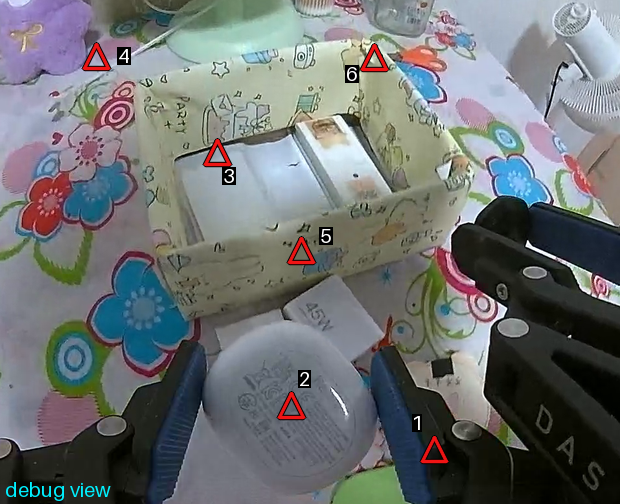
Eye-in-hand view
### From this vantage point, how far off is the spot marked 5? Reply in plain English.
Relative to the camera, the spot marked 5 sits at a depth of 22 cm.

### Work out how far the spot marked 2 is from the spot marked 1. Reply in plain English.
The distance from the spot marked 2 to the spot marked 1 is 4 cm.

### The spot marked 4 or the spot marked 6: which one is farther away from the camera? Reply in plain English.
Out of the spot marked 4 and the spot marked 6, the one further from the camera is the spot marked 4.

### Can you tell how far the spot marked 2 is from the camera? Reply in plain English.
From the viewpoint of this photo, the spot marked 2 is 10 cm away.

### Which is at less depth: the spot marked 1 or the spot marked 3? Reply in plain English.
For the spot marked 1 versus the spot marked 3, closer to the camera is the spot marked 1.

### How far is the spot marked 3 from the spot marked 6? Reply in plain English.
From the spot marked 3 to the spot marked 6 it is 15 cm.

